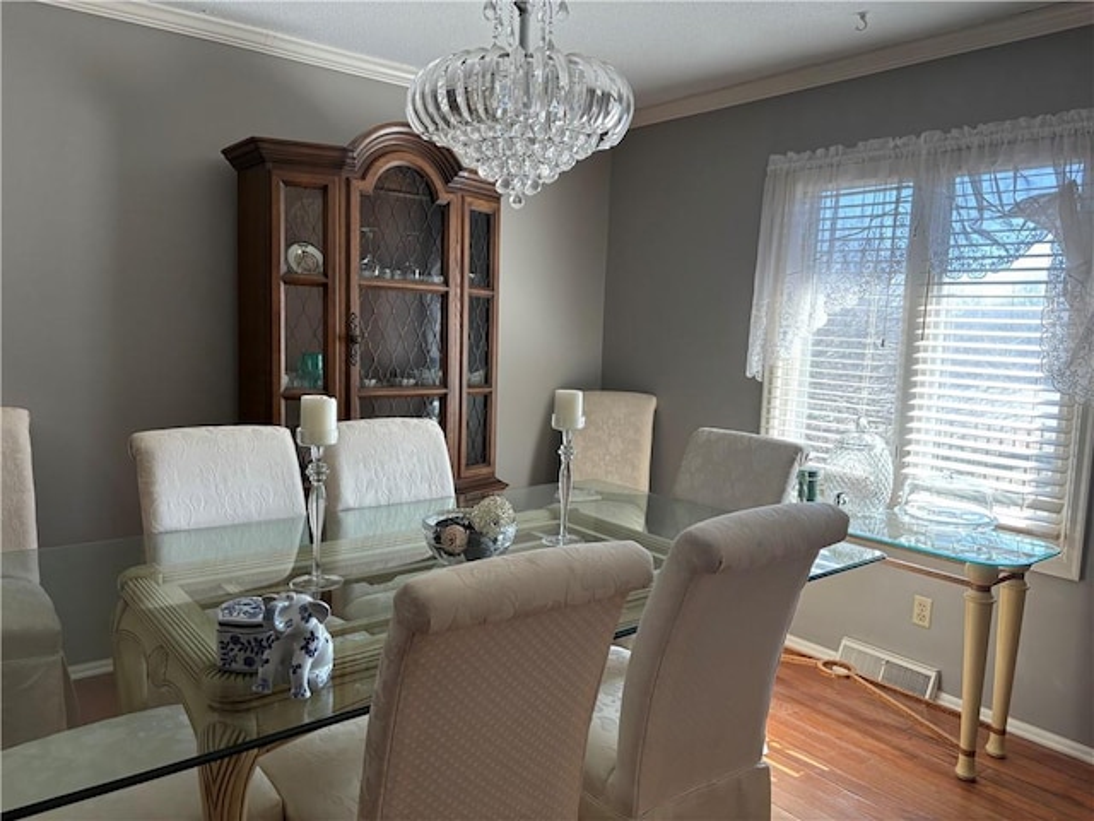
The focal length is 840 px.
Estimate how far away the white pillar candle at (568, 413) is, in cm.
227.3
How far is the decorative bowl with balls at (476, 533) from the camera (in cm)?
203.7
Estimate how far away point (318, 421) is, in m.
1.907
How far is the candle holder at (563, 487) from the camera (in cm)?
232.8
